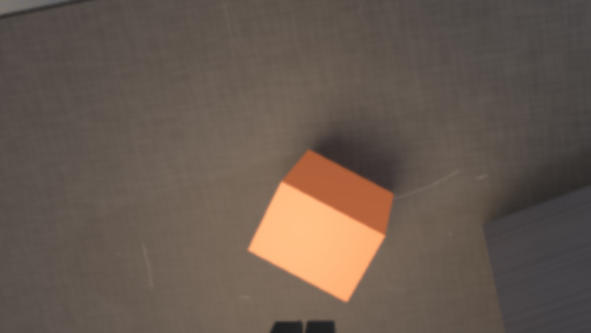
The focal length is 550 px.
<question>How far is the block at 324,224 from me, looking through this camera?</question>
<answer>The camera is 17.6 centimetres from the block at 324,224.</answer>
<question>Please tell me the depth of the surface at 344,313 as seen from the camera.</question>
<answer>Approximately 23.0 centimetres.</answer>
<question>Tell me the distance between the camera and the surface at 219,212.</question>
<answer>Roughly 23.0 centimetres.</answer>
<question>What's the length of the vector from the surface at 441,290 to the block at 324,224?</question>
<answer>Estimated: 7.0 centimetres.</answer>
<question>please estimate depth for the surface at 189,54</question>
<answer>The camera is 21.3 centimetres from the surface at 189,54.</answer>
